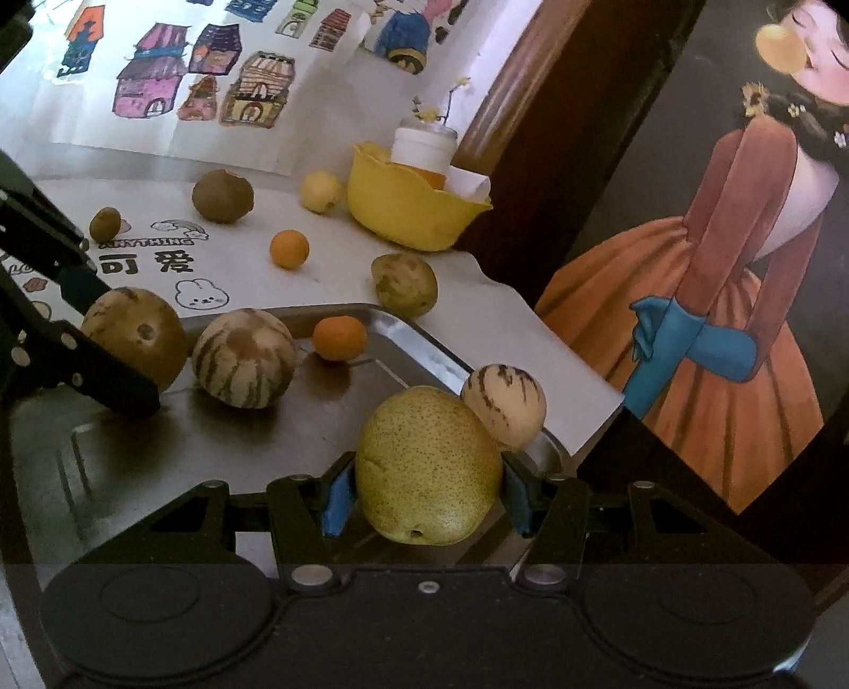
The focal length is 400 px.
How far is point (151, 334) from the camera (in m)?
0.127
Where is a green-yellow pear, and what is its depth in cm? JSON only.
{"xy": [427, 467], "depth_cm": 11.7}
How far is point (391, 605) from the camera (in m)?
0.048
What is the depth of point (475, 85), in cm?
52.3
